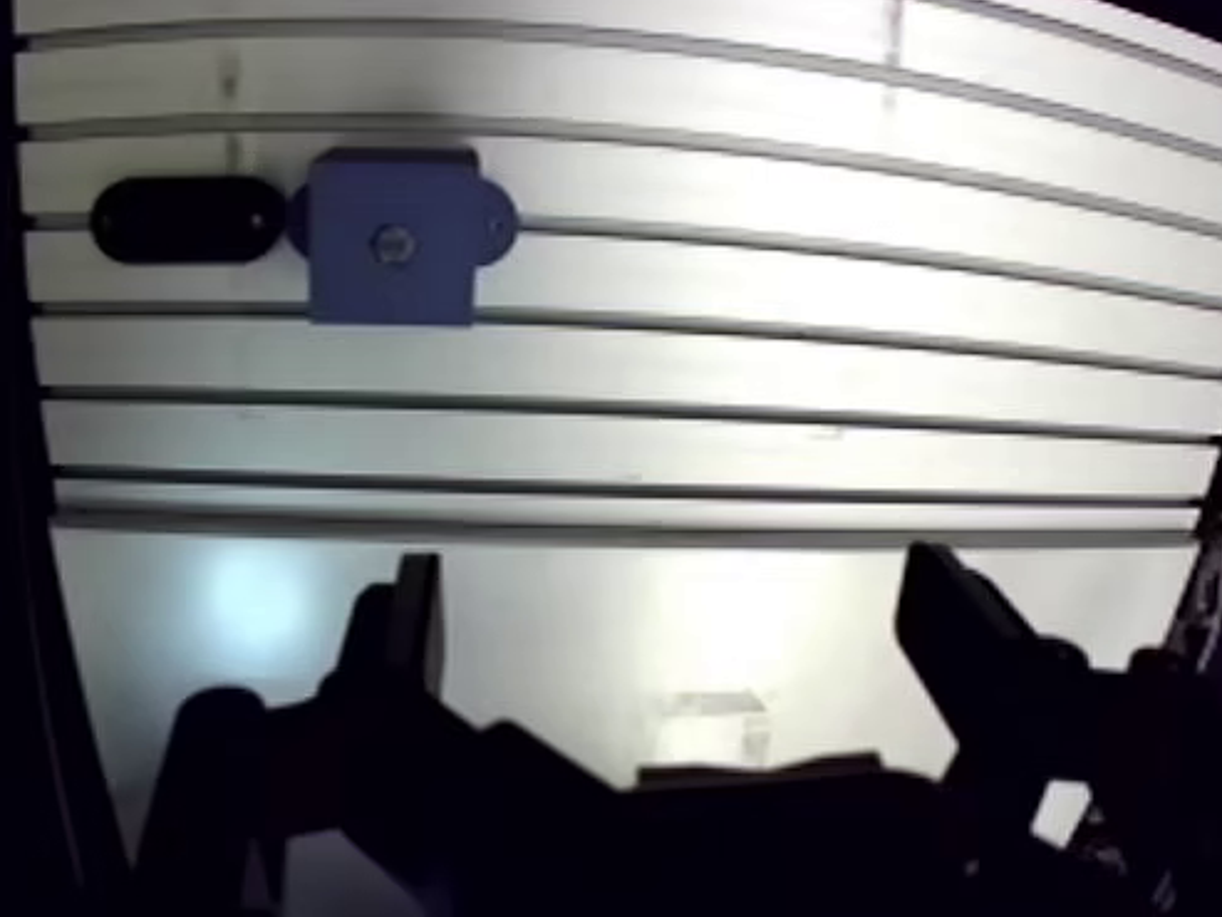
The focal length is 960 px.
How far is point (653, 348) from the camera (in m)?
0.510
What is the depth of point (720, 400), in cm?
52.4
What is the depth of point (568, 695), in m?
0.591
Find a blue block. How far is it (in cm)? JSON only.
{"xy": [360, 278], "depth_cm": 41.7}
